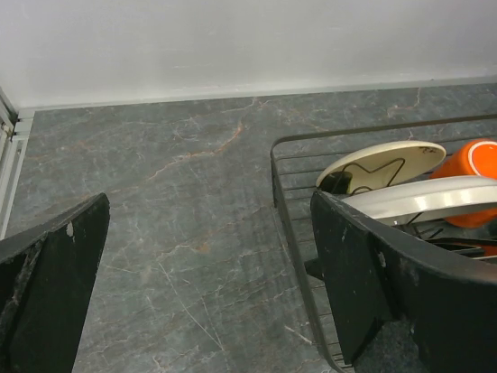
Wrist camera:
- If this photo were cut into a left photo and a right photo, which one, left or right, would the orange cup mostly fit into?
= right
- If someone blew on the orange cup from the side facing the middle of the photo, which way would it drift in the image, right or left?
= right
